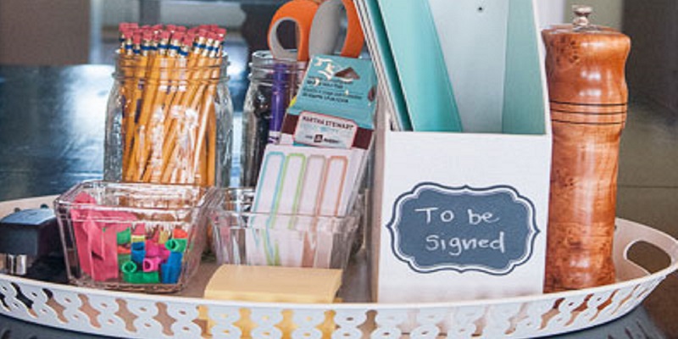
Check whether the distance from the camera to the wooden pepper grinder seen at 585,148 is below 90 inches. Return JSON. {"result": true}
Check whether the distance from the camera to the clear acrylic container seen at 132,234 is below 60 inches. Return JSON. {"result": true}
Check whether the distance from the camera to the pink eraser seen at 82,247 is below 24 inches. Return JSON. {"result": false}
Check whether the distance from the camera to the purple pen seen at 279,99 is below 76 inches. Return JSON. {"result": true}
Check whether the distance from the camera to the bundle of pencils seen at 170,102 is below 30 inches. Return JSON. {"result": false}
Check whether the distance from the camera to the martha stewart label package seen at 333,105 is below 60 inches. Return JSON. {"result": true}
